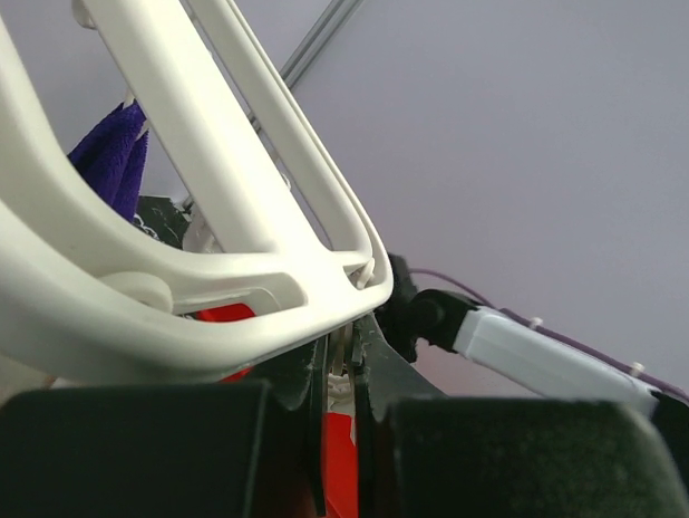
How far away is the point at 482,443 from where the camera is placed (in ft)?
0.102

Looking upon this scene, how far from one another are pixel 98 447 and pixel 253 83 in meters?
0.167

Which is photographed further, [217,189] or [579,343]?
[579,343]

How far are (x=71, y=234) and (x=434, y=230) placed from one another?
2.248 feet

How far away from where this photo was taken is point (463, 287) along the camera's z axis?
71.1cm

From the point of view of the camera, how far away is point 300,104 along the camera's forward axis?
0.820 m

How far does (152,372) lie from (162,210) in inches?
32.85

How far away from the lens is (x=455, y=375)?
2.477 feet

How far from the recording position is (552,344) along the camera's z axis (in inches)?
16.28

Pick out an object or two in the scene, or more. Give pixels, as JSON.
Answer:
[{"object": "hanger", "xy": [214, 270]}]

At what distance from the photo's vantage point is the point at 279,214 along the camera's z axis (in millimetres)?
117

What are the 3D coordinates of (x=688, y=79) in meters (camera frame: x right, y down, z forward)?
(0.456, -0.237, 0.567)

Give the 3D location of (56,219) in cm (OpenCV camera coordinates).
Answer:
(-4.8, -0.7, 7.3)

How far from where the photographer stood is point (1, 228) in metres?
0.058

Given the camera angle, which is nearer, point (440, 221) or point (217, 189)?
point (217, 189)

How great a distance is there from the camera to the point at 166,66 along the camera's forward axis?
0.111m

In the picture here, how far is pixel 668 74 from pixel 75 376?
0.747 metres

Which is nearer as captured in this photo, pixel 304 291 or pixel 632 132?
pixel 304 291
